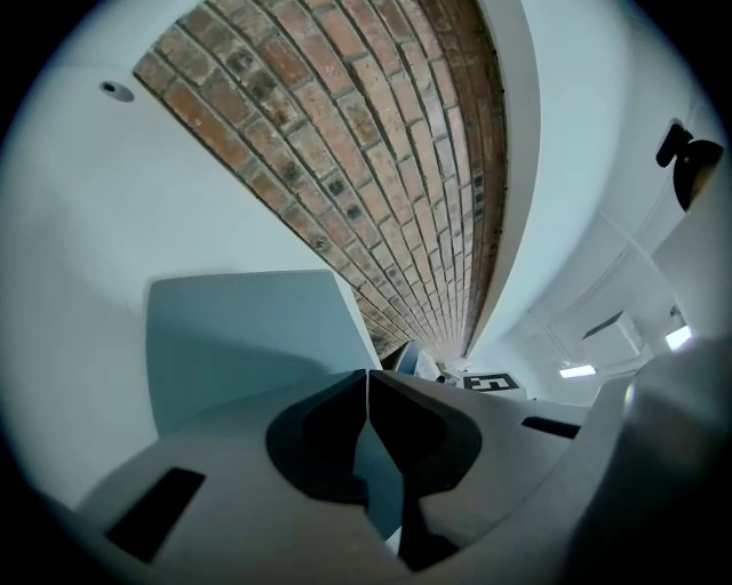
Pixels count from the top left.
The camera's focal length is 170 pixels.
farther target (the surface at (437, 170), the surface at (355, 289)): surface at (355, 289)
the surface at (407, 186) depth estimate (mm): 414
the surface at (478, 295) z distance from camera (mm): 1213
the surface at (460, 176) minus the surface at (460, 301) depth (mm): -717
